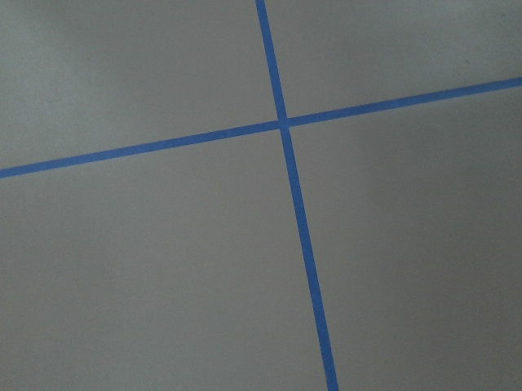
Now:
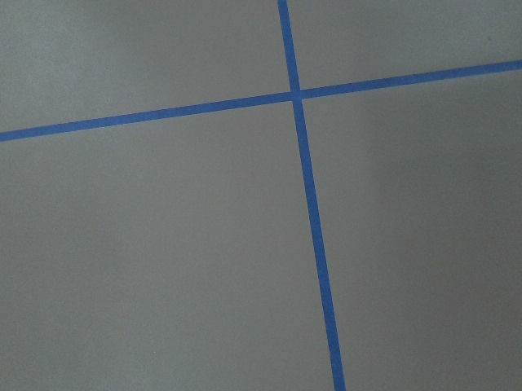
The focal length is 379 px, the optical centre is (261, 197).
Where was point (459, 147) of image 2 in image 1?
[446, 167]
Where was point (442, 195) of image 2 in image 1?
[432, 216]
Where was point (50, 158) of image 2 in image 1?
[44, 194]
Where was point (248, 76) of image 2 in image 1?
[236, 106]
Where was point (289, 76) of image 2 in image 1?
[276, 106]
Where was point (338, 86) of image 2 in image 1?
[324, 113]
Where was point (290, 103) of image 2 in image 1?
[278, 130]
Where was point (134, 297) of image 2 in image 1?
[129, 331]
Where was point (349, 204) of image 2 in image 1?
[340, 228]
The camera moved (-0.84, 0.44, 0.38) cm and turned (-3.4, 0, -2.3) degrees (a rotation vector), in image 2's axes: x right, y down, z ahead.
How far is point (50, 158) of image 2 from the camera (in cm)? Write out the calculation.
In image 1: (44, 194)
Lens distortion: small
With the camera's turn undone = (44, 194) rotated by (3.4, 0, 2.3) degrees = (44, 163)
Shift in x = 44 - 50 = -6 px, too small to triangulate
Depth by eye ≈ 39.4 cm
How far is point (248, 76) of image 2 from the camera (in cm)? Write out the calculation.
In image 1: (236, 106)
Lens distortion: small
With the camera's turn undone = (236, 106) rotated by (3.4, 0, 2.3) degrees = (240, 81)
Shift in x = 240 - 248 = -8 px, too small to triangulate
Depth by eye ≈ 39.6 cm
